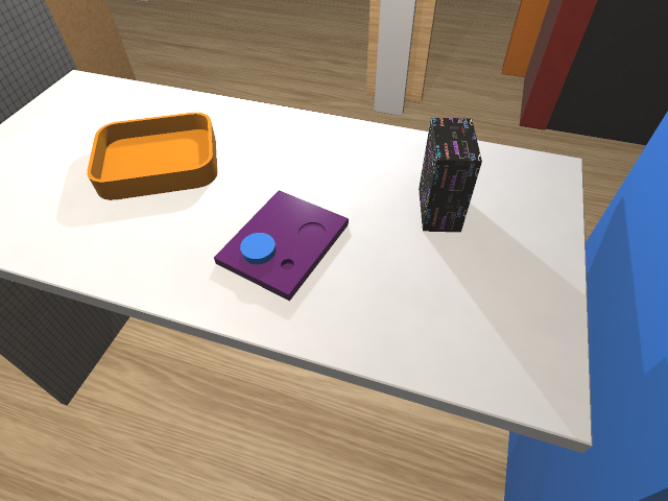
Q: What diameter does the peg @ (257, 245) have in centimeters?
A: Approx. 5 centimetres.
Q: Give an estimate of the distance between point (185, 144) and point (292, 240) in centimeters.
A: Approx. 32 centimetres.
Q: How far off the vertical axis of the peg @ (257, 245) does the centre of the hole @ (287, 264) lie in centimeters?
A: Approx. 5 centimetres.
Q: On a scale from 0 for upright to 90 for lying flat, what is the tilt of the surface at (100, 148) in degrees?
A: Approx. 3°.
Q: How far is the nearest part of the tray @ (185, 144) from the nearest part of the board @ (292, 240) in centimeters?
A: Approx. 12 centimetres.
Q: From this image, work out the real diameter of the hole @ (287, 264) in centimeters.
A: Approx. 2 centimetres.
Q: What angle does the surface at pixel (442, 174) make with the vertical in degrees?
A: Approx. 0°.
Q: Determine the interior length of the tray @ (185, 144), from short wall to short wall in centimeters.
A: Approx. 19 centimetres.
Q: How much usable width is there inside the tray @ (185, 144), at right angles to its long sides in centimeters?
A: Approx. 15 centimetres.
